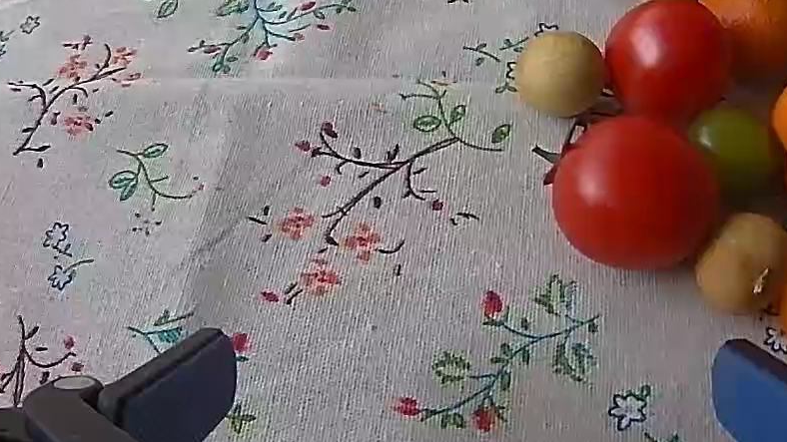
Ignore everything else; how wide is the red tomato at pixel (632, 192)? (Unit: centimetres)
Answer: 3.9 centimetres
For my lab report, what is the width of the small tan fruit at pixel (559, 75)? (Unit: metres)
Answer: 0.025 metres
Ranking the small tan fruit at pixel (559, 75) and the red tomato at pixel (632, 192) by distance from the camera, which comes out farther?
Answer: The small tan fruit
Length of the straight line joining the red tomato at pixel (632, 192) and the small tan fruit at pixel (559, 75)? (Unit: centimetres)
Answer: 4.8 centimetres
